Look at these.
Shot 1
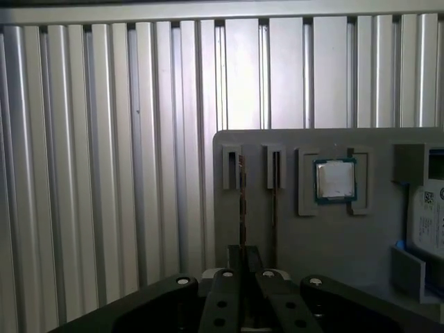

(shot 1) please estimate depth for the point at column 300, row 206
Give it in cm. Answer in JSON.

{"value_cm": 23.6}

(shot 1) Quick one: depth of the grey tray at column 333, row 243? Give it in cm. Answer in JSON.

{"value_cm": 24.7}

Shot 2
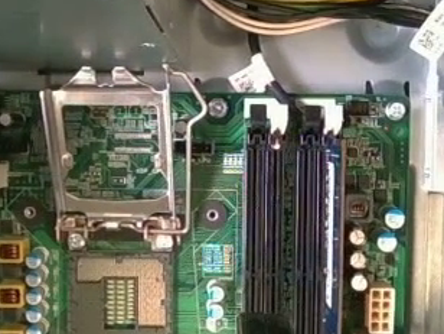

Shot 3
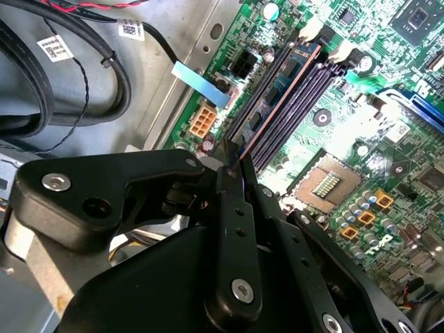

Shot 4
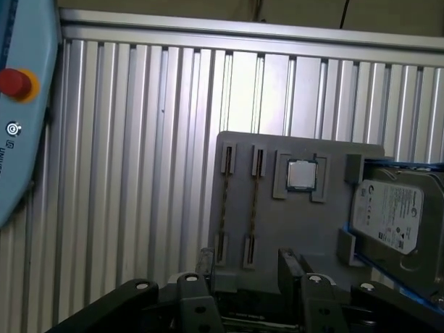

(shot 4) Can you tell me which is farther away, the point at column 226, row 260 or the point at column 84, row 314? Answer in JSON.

{"value": "point at column 226, row 260"}

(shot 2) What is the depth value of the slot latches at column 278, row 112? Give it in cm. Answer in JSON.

{"value_cm": 21.5}

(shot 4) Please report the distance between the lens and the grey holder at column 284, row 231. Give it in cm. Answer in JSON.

{"value_cm": 35.0}

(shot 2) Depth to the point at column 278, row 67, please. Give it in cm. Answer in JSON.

{"value_cm": 24.0}

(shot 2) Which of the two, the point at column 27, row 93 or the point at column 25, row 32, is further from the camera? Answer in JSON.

{"value": "point at column 27, row 93"}

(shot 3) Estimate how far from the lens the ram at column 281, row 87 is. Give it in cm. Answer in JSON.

{"value_cm": 16.5}

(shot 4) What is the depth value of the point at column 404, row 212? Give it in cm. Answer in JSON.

{"value_cm": 24.8}

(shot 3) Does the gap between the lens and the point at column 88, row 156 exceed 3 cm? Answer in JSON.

{"value": true}

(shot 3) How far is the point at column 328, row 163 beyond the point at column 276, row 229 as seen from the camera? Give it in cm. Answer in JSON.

{"value_cm": 10.1}

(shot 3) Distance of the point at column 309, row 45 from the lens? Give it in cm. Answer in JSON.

{"value_cm": 14.5}

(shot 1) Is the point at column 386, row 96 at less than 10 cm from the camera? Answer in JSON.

{"value": false}

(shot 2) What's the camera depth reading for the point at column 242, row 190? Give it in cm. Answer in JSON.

{"value_cm": 23.2}

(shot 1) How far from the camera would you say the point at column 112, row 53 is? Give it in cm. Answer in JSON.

{"value_cm": 24.5}

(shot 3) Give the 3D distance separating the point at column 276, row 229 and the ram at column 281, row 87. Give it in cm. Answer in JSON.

{"value_cm": 10.1}

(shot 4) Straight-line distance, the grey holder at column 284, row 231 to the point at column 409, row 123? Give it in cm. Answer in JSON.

{"value_cm": 20.5}

